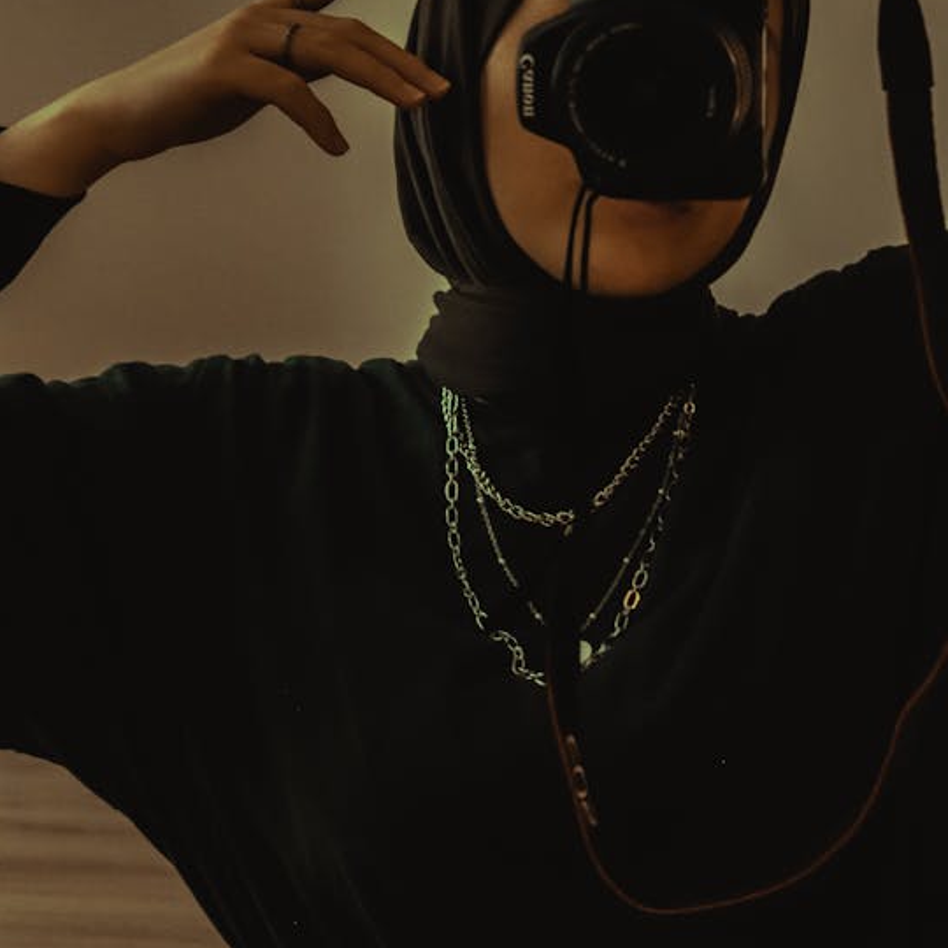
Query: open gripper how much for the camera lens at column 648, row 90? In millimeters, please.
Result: Around 68 millimeters
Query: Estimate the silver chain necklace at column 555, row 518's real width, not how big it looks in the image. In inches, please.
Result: Around 4.4 inches
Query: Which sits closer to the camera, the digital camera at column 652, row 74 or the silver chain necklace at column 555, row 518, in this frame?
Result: The digital camera
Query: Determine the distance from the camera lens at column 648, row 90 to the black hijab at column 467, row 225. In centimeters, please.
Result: Around 20.0 centimeters
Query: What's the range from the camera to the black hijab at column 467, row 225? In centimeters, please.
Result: Around 119.5 centimeters
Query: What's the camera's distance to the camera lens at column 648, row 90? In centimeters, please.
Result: Around 101.0 centimeters
